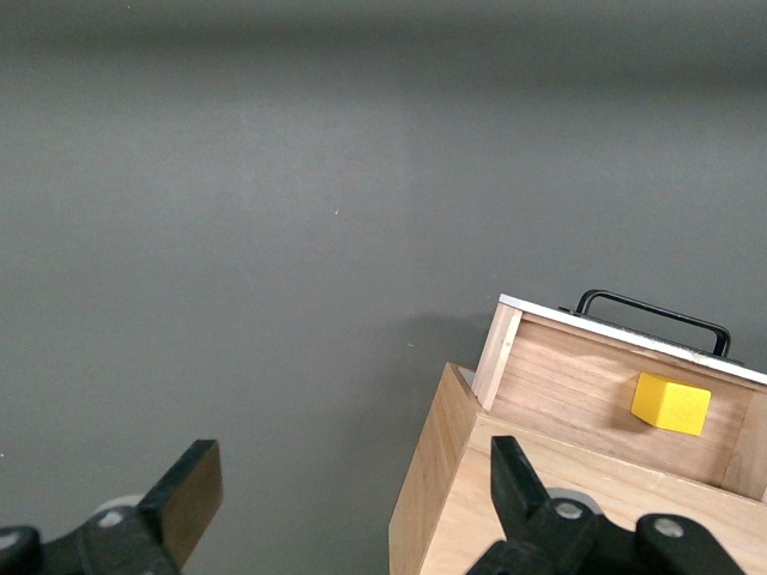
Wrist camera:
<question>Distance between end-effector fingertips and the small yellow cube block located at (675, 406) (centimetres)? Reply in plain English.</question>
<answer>About 43.2cm.</answer>
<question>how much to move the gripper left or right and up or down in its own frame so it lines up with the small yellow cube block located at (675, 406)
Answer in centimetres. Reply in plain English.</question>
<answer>It's 30.2cm right and 8.0cm down in the gripper's frame.</answer>
